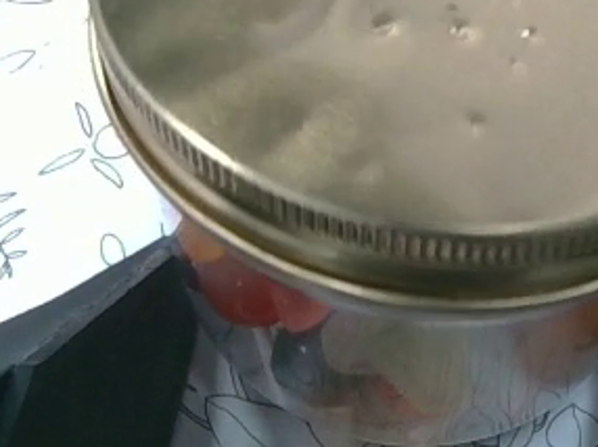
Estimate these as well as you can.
the point at (371, 264) camera distance (metres): 0.08
the point at (141, 32) camera distance (metres): 0.08
the point at (392, 372) camera distance (metres): 0.10
the point at (343, 222) camera distance (metres): 0.07
the point at (504, 422) camera distance (metres): 0.12
the point at (369, 155) camera distance (metres): 0.07
the point at (306, 303) z-depth (metres): 0.09
line length the point at (306, 303) to the point at (504, 422) (metres): 0.05
